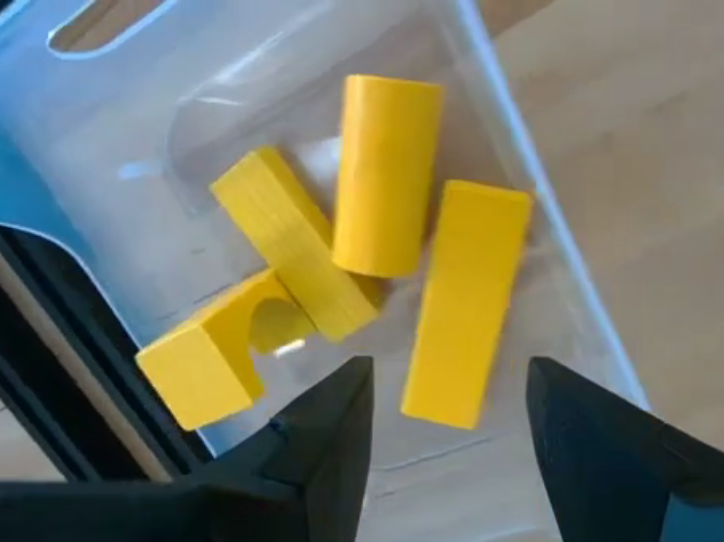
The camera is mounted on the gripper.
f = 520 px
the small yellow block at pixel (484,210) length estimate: 9.0 centimetres
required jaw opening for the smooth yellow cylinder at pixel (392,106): 2.9 centimetres
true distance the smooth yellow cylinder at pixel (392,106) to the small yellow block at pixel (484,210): 4.4 centimetres
